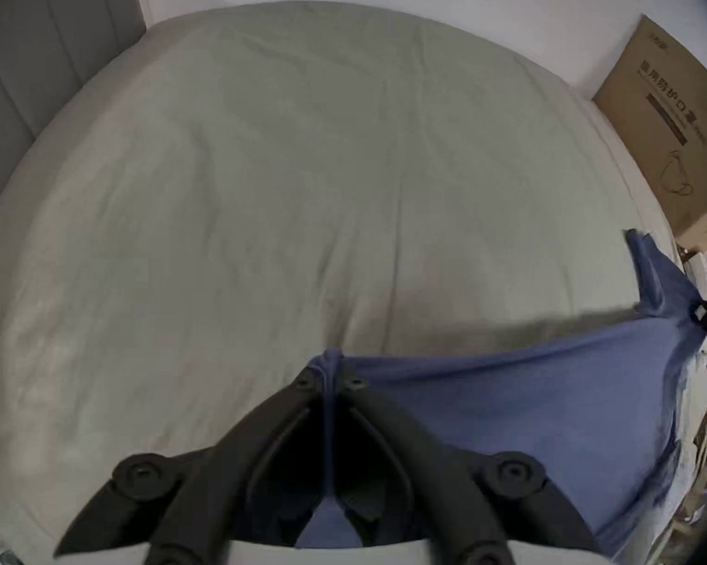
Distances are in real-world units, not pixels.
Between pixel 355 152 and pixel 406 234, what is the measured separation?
8.4cm

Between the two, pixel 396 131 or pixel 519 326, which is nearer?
pixel 519 326

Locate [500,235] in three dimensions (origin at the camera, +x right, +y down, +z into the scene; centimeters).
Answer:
(12.2, -3.6, 19.6)

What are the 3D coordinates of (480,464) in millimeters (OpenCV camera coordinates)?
(35, 49, 55)

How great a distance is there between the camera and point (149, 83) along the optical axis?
8.31 inches

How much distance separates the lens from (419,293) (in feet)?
0.55

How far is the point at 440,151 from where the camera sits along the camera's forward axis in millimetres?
218

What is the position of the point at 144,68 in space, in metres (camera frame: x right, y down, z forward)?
(-0.325, -0.338, 0.227)

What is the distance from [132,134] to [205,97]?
3.59 inches

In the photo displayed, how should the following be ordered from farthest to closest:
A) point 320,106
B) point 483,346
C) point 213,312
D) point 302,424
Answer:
point 320,106, point 483,346, point 213,312, point 302,424

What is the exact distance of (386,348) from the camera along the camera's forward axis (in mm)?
153

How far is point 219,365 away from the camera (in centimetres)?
13.4

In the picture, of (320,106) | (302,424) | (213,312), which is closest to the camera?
(302,424)

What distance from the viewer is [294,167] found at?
186 millimetres

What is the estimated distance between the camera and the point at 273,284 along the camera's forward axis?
15.4 centimetres

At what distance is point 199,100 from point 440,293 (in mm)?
300

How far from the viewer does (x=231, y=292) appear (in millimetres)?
148

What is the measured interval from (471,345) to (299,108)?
0.25m

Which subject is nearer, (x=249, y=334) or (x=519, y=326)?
(x=249, y=334)

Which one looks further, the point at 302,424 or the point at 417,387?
the point at 417,387

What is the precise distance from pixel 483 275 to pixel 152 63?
0.55 m

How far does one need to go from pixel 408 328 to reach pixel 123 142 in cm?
31.7

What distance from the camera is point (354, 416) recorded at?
7.9 cm
